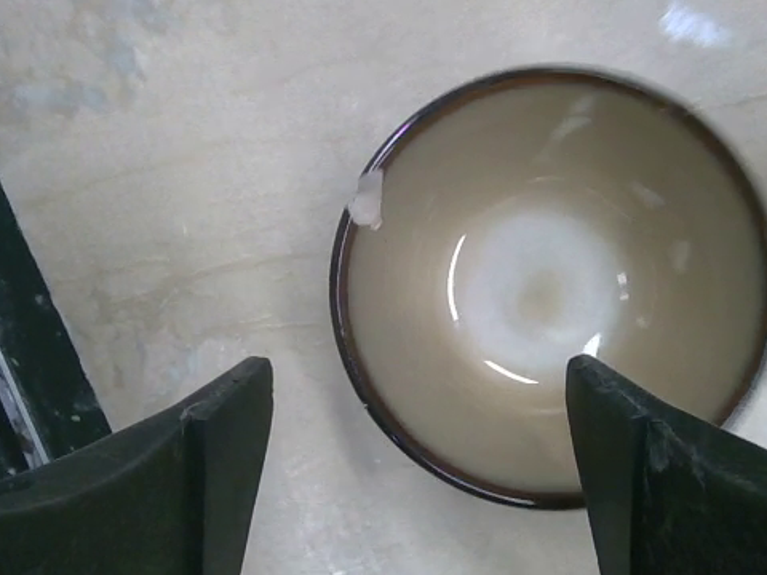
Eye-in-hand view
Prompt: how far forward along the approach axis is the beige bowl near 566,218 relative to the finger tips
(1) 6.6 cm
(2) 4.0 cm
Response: 1

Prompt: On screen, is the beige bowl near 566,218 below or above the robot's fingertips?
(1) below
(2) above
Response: 2

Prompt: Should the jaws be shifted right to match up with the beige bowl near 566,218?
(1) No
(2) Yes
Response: 2

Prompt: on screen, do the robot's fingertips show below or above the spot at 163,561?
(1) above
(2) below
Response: 1

